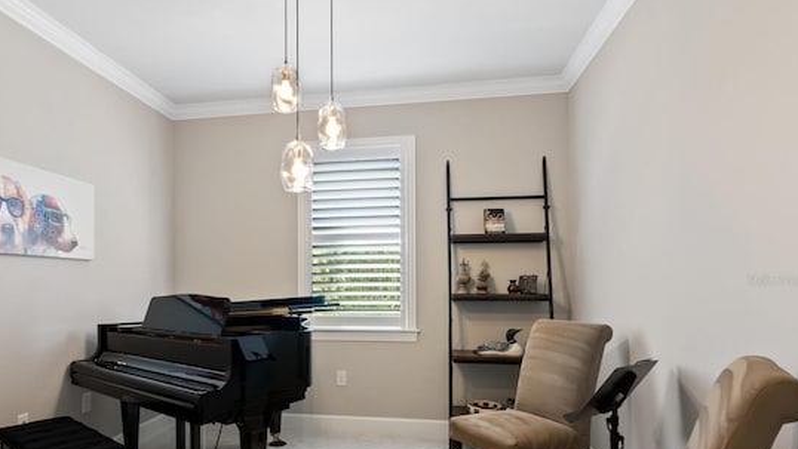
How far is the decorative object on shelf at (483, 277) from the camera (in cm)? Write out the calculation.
Edges: (486, 261), (479, 293)
True size ≈ 23.7 cm
Size in the image = √((486 − 479)² + (293 − 261)²) = 33 px
Focal length ≈ 500 px
Depth = focal length × true size / size in the image = 500 × 23.7 / 33 = 359.1 cm
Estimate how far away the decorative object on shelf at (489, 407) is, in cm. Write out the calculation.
Edges: (467, 410), (505, 405)
True size ≈ 26.5 cm
Size in the image = √((505 − 467)² + (410 − 405)²) = 38 px
Depth = focal length × true size / size in the image = 500 × 26.5 / 38 = 348.7 cm
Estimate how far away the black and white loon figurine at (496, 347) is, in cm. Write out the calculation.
Edges: (476, 347), (522, 347)
True size ≈ 31.7 cm
Size in the image = 522 − 476 = 46 px
Depth = focal length × true size / size in the image = 500 × 31.7 / 46 = 344.6 cm
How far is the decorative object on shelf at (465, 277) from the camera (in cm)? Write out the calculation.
Edges: (466, 258), (463, 293)
True size ≈ 25.6 cm
Size in the image = √((466 − 463)² + (293 − 258)²) = 35 px
Depth = focal length × true size / size in the image = 500 × 25.6 / 35 = 365.7 cm
